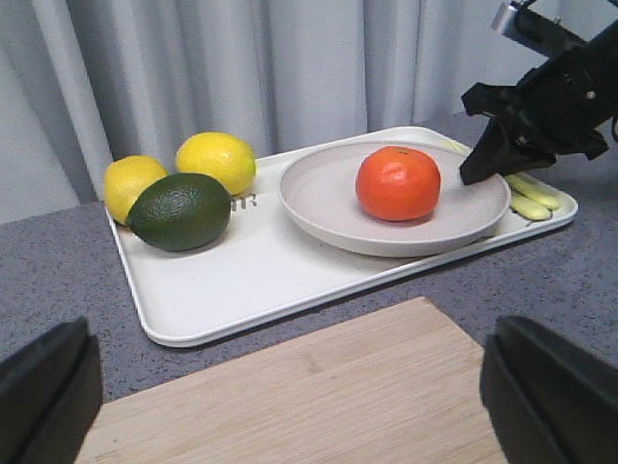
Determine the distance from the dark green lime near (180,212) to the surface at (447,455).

269 mm.

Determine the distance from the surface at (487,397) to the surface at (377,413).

219 mm.

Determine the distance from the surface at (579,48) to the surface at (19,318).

464 mm.

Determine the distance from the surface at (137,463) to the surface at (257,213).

289 mm.

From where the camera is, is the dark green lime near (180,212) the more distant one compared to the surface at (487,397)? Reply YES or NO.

YES.

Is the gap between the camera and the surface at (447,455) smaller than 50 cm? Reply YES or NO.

YES.

